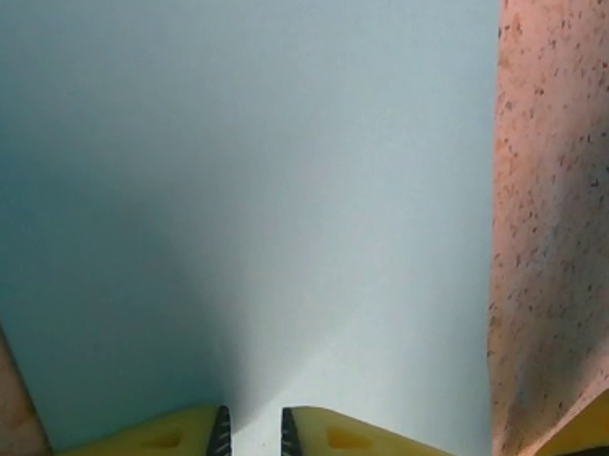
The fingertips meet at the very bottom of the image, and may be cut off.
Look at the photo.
Tell me how to nudge the arm so it's aiming right at the paper at (x=197, y=60). (Unit: centimeters) No need to be exact. Digits only. Count right and down as positive.

-1, -5

